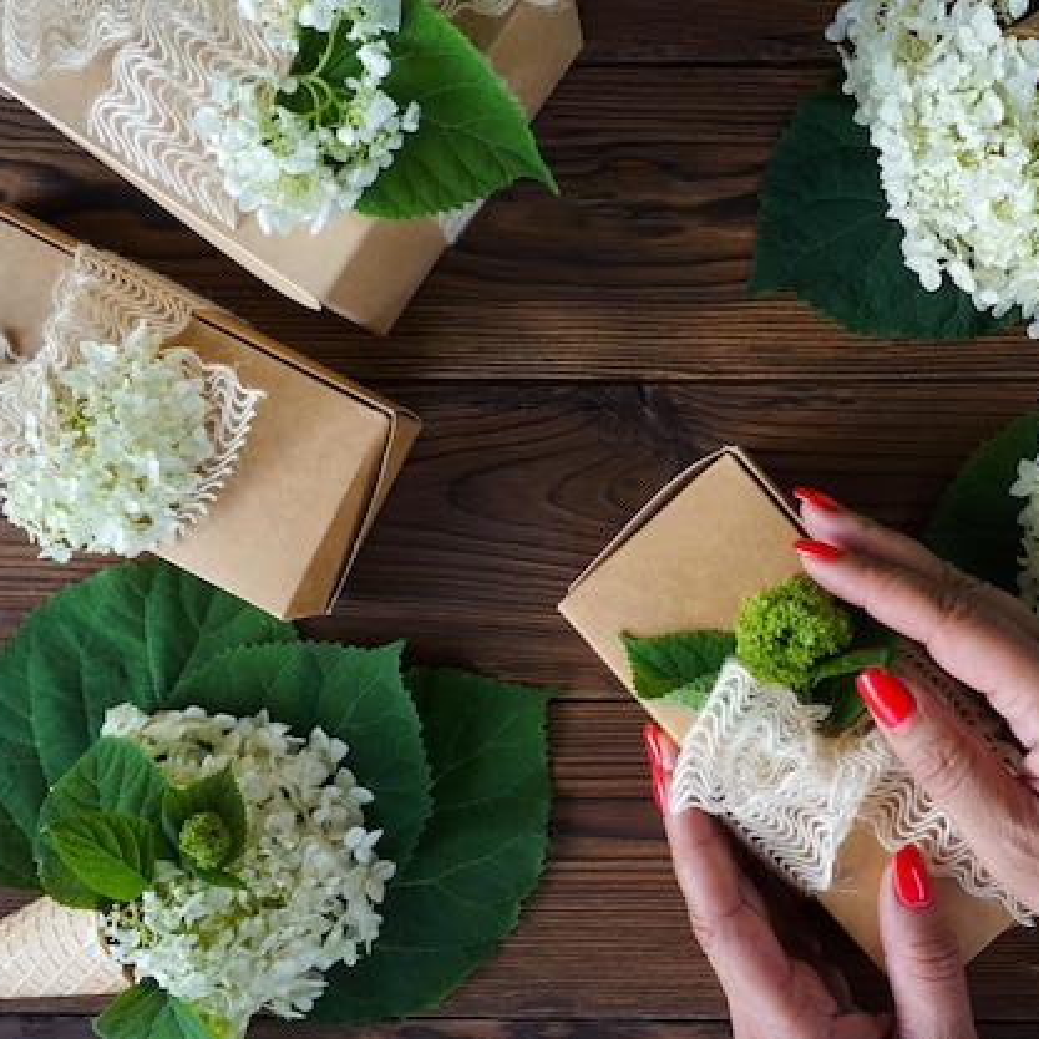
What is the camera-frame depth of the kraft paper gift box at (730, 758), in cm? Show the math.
Edges: (635, 512), (1024, 924)
True span across the view ≈ 15.9 cm
Apparent span = √((1024 - 635)² + (924 - 512)²) = 567 px
Focal length ≈ 2260 px
Depth = focal length · true span / apparent span = 2260 · 15.9 / 567 = 63.4 cm
